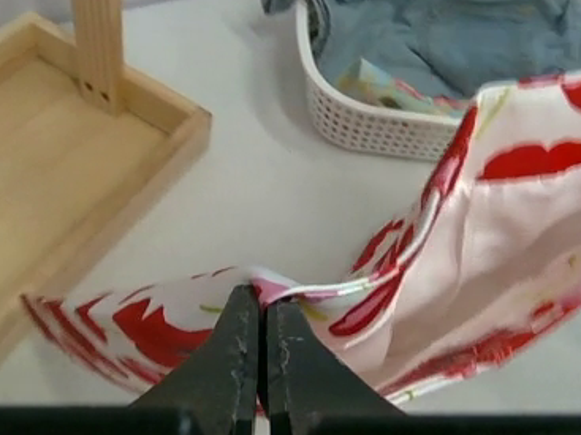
The z-distance from the camera to the spot at pixel 163,245 is 57 cm.
Looking through the camera, the spot at pixel 21,7 is about 68 cm away.
Looking through the camera, the spot at pixel 296,217 is about 61 cm away.
The range from the camera to the spot at pixel 273,106 is 70 cm.
The z-distance from the camera to the spot at pixel 499,24 is 72 cm.
The segment joining the spot at pixel 398,185 and the spot at pixel 163,245 has a length of 26 cm.
The range from the camera to the spot at pixel 352,38 is 70 cm.
From the lens, the spot at pixel 398,185 is about 66 cm away.
